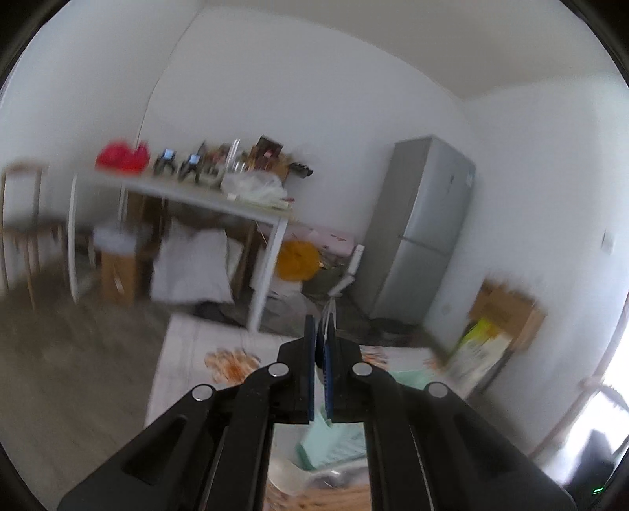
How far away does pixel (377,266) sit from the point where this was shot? 79.8 inches.
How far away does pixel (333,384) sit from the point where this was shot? 3.0 inches.
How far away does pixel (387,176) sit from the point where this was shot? 85.1 inches.
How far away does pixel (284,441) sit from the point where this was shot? 11.4 inches.
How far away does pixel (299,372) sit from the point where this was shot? 3.2 inches.
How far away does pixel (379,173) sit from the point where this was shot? 86.9 inches.
